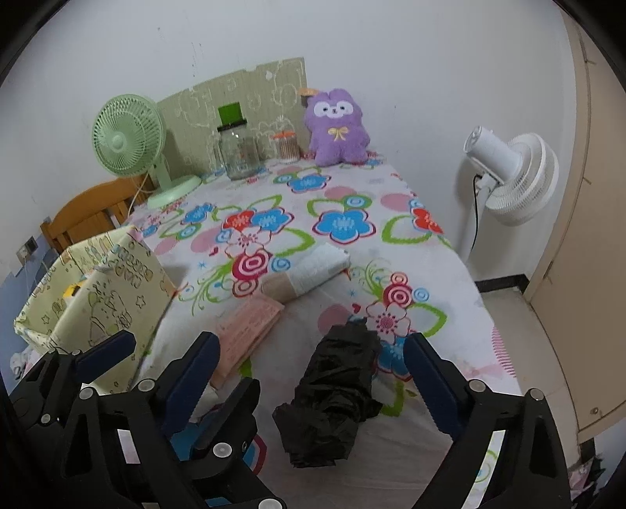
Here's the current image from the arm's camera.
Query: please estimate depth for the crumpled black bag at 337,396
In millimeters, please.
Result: 122 mm
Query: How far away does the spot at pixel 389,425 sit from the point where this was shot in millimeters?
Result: 128 mm
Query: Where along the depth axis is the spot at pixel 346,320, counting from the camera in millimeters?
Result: 200 mm
